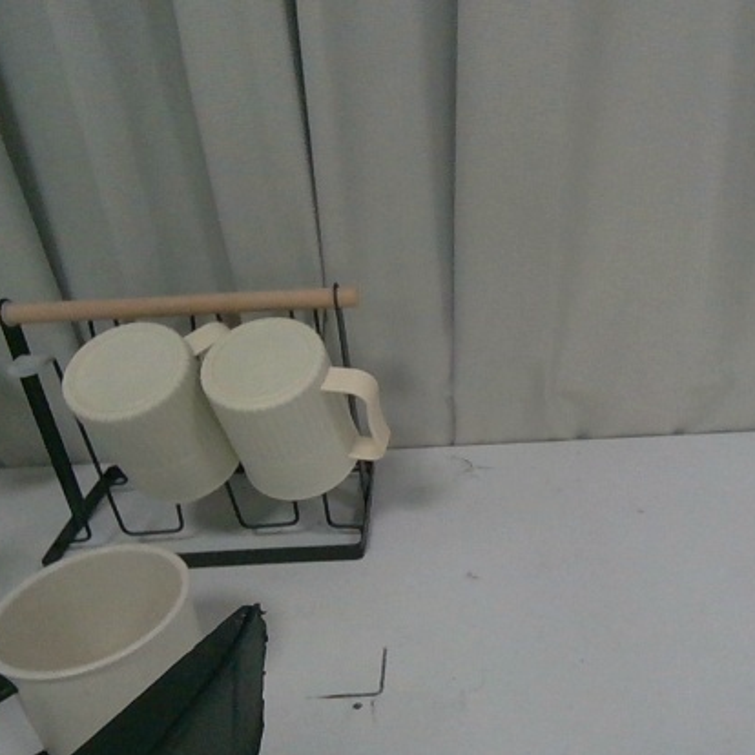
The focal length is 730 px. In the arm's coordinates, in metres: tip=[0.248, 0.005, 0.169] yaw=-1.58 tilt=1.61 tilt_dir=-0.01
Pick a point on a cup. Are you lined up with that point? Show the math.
Cup: pixel (81, 639)
Going straight down, the gripper lands: below the picture
Offset right in the picture ≈ -0.231 m
Offset up in the picture ≈ 0.223 m
Picture right, in the arm's axes = (cos(yaw), sin(yaw)) = (cos(-1.58), sin(-1.58)) = (-0.009, -1.000)
Picture up, in the arm's axes = (-sin(yaw), cos(yaw)) = (1.000, -0.009)
Move = offset right * picture right + offset up * picture up = -0.231 * (-0.009, -1.000) + 0.223 * (1.000, -0.009) = (0.225, 0.229) m
New position = tip + move = (0.248, 0.005) + (0.225, 0.229) = (0.473, 0.234) m
Distance to move = sqrt(0.225^2 + 0.229^2) = 0.321 m
Lined up (within 0.02 m)? 0.321 >= 0.02, so no
